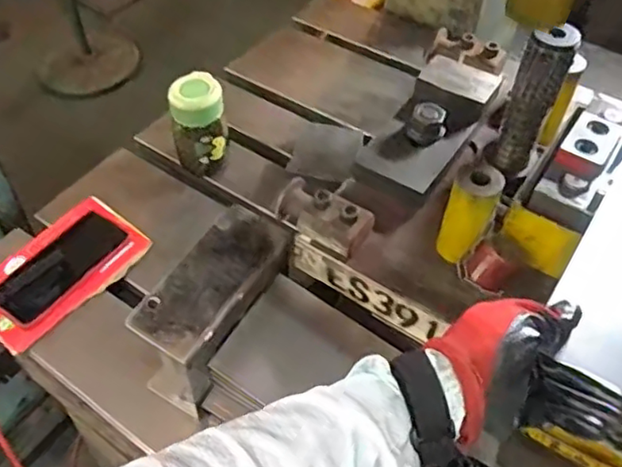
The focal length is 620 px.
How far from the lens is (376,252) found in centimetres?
59.3

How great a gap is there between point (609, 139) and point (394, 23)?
0.57 metres

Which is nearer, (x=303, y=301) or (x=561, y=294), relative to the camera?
(x=561, y=294)

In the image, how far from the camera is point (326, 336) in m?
0.63

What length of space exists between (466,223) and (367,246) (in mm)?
98

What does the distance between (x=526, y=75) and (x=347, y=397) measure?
332mm

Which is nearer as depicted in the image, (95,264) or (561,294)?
(561,294)

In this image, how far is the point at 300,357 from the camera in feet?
2.03

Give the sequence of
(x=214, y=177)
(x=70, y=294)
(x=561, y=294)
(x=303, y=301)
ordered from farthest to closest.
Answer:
1. (x=214, y=177)
2. (x=70, y=294)
3. (x=303, y=301)
4. (x=561, y=294)

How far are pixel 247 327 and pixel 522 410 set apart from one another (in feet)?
0.88

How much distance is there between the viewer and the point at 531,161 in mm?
622

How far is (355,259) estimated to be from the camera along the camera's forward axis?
58.9 centimetres

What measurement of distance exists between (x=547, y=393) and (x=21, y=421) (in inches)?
53.41

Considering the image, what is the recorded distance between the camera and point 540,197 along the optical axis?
0.54 meters

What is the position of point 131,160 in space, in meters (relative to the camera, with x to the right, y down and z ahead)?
(-0.268, -0.110, 0.908)

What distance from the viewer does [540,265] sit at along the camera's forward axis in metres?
0.56

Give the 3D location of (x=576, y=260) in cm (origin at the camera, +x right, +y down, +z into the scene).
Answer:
(20.4, 2.1, 48.6)

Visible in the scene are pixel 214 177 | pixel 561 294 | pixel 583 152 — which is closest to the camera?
pixel 561 294

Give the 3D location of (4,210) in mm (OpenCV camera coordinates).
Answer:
(-549, -41, 1082)

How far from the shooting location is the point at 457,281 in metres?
0.58

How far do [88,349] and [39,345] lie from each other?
6.2 centimetres

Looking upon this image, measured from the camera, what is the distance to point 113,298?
0.73 metres

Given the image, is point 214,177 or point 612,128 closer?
point 612,128
